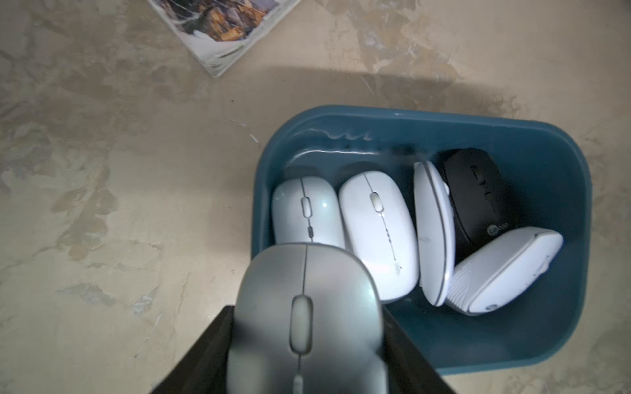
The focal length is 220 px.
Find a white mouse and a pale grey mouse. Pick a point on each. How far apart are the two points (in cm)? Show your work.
White mouse: pixel (380, 227), depth ≈ 17.3 cm
Pale grey mouse: pixel (307, 329), depth ≈ 7.0 cm
Gap in the image plane ≈ 5.9 cm
Depth gap = 17.3 - 7.0 = 10.3 cm
Total distance = √(gap in the image plane² + depth gap²) = √(5.9² + 10.3²) = 11.9 cm
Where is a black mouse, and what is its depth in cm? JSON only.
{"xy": [485, 212], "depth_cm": 18.6}
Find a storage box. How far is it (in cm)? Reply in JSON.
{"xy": [334, 142], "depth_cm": 17.5}
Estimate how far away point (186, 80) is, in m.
0.176
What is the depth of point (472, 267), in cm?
17.5
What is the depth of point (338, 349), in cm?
6.7
